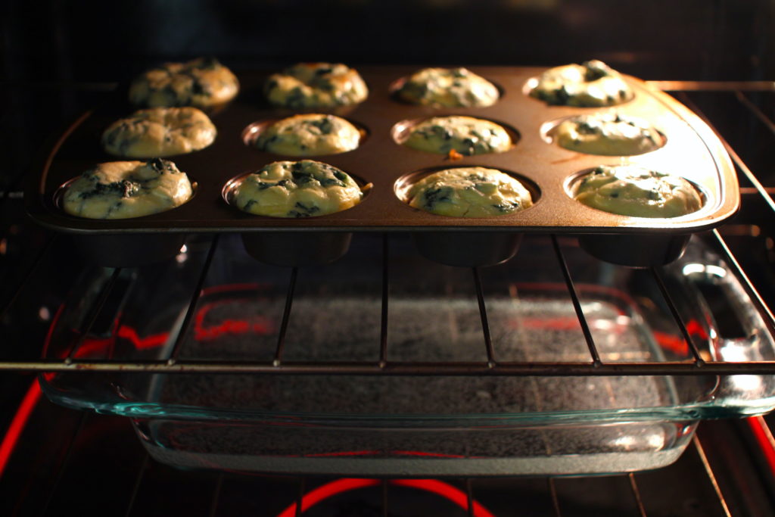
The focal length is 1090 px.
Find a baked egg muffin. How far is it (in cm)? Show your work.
Location: (126, 189)
Edge pixels: (63, 198), (190, 183)
Span in the image = √((190 - 63)² + (198 - 183)²) = 128 px
Physical span ≈ 6.7 cm
Depth = focal length · physical span / span in the image = 1090 · 6.7 / 128 = 57.1 cm
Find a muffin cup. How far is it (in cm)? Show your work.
Location: (128, 248)
Edge pixels: (76, 249), (182, 246)
Span in the image = √((182 - 76)² + (249 - 246)²) = 106 px
Physical span ≈ 5.6 cm
Depth = focal length · physical span / span in the image = 1090 · 5.6 / 106 = 57.6 cm
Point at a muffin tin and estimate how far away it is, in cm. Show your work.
Location: (399, 164)
Edge pixels: (41, 169), (736, 181)
Span in the image = √((736 - 41)² + (181 - 169)²) = 695 px
Physical span ≈ 38.5 cm
Depth = focal length · physical span / span in the image = 1090 · 38.5 / 695 = 60.4 cm
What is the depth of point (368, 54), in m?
0.744
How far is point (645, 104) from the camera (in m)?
0.689
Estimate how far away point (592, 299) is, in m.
0.692
